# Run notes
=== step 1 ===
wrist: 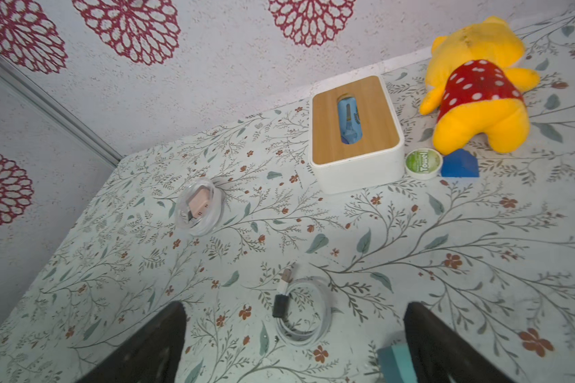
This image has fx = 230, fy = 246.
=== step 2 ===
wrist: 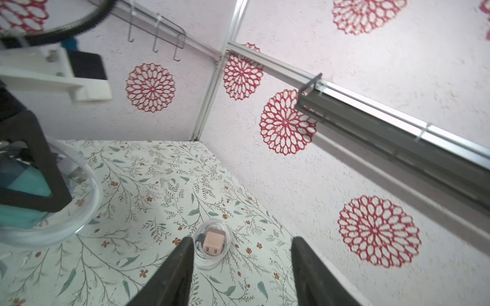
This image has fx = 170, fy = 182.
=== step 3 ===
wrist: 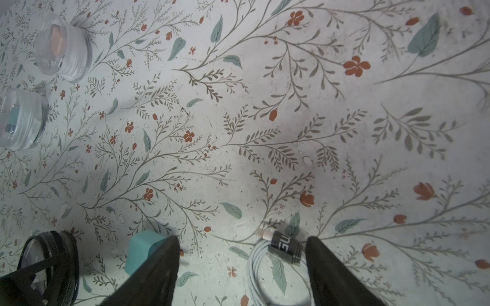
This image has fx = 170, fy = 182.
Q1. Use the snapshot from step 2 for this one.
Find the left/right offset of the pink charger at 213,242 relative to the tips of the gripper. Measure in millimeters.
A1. Probably 65mm left.

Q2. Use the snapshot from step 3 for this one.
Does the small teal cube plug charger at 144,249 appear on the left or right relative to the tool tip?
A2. Left, as far as I can tell.

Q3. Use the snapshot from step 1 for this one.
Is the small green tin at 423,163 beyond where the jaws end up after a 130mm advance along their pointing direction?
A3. yes

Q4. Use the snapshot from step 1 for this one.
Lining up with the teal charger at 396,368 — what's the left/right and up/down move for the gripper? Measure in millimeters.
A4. Move the gripper 81mm right and 118mm down.

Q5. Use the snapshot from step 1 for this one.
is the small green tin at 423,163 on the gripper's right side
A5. yes

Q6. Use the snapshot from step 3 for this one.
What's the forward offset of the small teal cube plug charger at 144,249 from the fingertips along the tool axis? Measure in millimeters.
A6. 52mm along the approach axis.

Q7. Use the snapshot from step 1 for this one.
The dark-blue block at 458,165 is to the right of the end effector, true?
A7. yes

